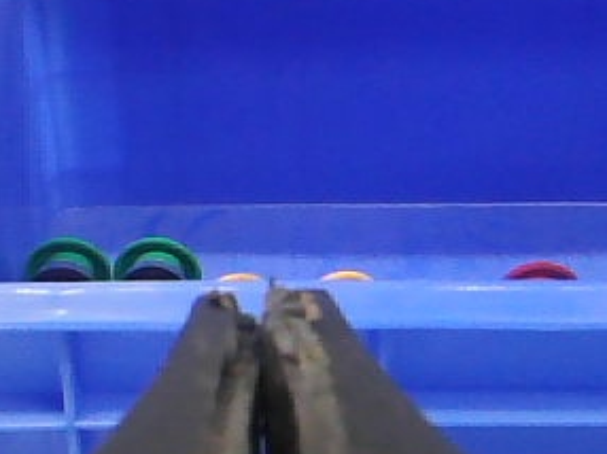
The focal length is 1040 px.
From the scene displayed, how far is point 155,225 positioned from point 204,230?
0.082 feet

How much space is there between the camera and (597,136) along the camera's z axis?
53.6 centimetres

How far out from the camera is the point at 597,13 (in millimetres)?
501

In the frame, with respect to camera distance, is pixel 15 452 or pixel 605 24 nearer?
pixel 15 452

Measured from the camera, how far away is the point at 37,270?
0.451 metres

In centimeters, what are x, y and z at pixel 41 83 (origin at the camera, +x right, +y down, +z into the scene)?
(-12.7, -6.9, 49.4)

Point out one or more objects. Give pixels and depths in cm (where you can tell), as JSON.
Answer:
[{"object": "red button", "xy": [540, 272]}, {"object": "blue crate", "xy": [595, 310], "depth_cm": 21.1}]

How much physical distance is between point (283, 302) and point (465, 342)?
0.108 meters

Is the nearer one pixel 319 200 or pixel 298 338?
pixel 298 338

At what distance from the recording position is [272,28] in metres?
0.497

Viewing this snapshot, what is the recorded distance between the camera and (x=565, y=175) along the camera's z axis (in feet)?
1.794

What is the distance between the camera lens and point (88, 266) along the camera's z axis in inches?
17.76

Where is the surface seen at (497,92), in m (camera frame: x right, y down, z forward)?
(0.097, -0.067, 0.520)

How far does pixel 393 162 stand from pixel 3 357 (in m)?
0.350

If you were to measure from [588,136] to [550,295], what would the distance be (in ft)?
1.120

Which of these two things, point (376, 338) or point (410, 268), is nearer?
point (376, 338)

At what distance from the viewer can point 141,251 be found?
455 millimetres

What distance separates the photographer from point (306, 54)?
505 millimetres
